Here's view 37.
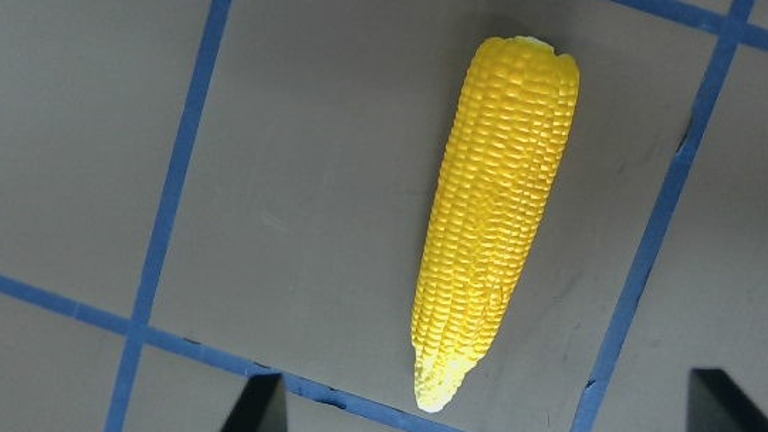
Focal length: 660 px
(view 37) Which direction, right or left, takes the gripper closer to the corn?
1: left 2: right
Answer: 2
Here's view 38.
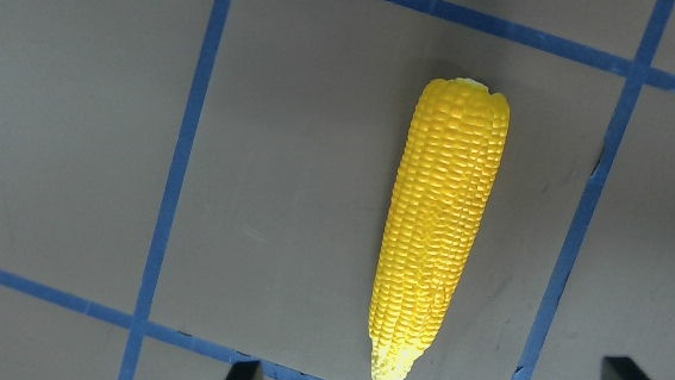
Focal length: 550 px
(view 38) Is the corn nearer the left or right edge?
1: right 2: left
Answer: 1
